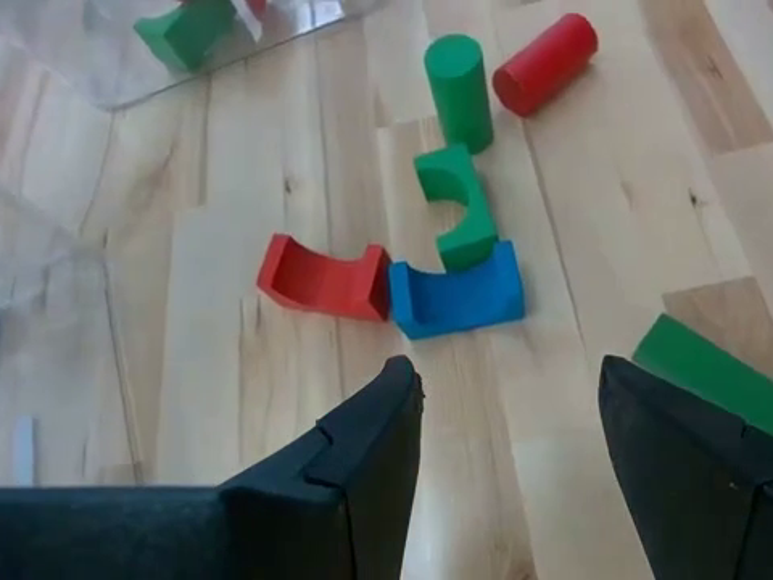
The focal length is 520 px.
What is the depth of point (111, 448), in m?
0.263
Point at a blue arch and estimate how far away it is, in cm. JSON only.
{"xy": [456, 290], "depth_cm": 26.1}
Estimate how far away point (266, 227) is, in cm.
30.6
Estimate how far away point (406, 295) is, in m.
0.243
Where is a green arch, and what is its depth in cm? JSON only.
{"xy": [477, 207], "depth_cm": 25.8}
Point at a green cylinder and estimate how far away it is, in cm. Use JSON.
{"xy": [458, 89], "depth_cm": 26.1}
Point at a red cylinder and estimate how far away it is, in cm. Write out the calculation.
Location: (546, 65)
Endpoints: (501, 102), (593, 29)
Span in pixels = √((593 - 501)² + (102 - 29)²) = 117 px
Actual span ≈ 6.8 cm
Depth = focal length × actual span / span in pixels = 520 × 6.8 / 117 = 30.2 cm
